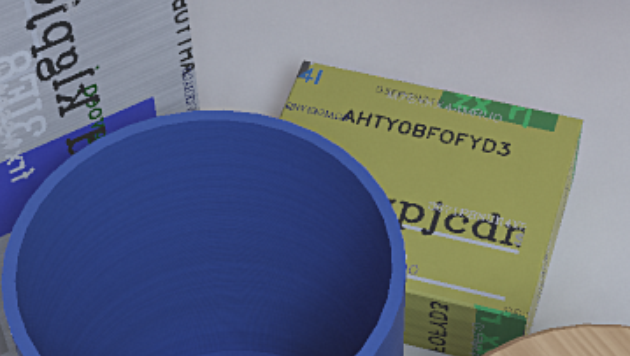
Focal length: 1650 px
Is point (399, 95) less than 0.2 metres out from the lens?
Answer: no
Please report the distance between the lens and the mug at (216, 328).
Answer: around 0.449 metres
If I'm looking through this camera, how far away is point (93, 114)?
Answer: around 0.400 metres
